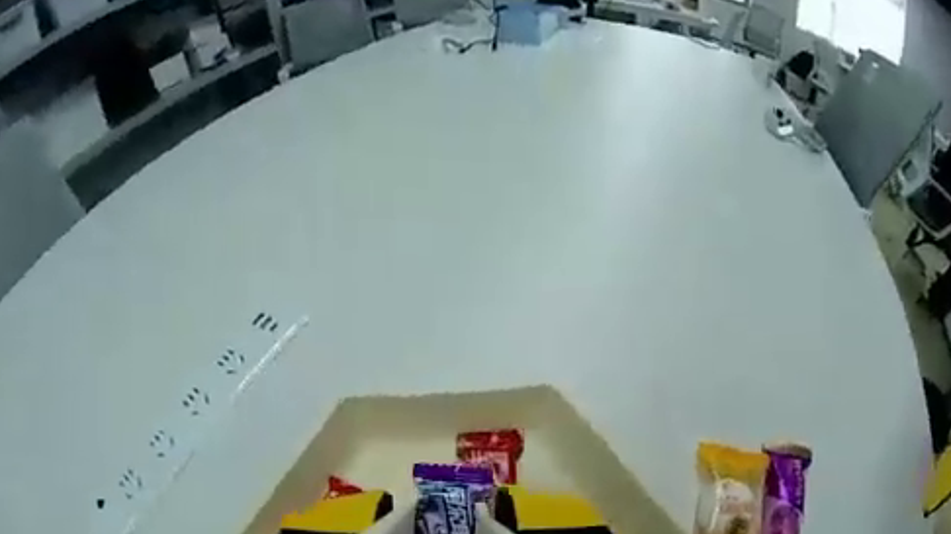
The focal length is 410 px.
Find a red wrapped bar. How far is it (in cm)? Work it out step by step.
Location: (490, 452)
Edges: (456, 456), (519, 456)
Span in the image = 519 − 456 = 63 px
Real span ≈ 3.3 cm
Distance from the camera = focal length × real span / span in the image = 410 × 3.3 / 63 = 21.5 cm
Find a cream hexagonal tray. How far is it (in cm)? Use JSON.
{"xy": [588, 446], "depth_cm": 18.8}
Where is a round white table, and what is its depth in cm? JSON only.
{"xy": [470, 210], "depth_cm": 37.3}
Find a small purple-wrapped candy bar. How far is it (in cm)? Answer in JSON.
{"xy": [449, 519], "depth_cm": 11.6}
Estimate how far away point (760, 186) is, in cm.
37.9
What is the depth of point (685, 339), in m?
0.253
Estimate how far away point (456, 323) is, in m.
0.283
